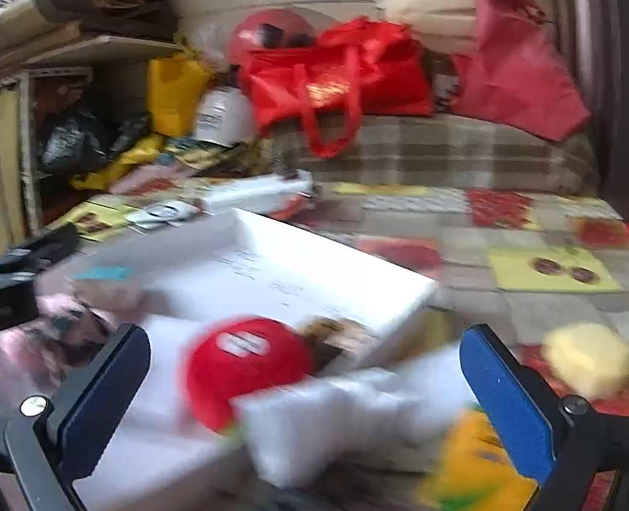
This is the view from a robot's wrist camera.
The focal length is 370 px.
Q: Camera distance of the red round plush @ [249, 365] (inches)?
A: 6.2 in.
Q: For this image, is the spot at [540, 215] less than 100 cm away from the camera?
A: Yes.
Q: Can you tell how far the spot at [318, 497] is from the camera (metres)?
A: 0.141 m.
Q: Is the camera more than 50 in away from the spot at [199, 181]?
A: No.
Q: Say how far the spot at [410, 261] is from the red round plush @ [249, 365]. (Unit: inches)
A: 10.7 in.
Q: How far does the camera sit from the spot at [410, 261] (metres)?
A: 0.392 m.
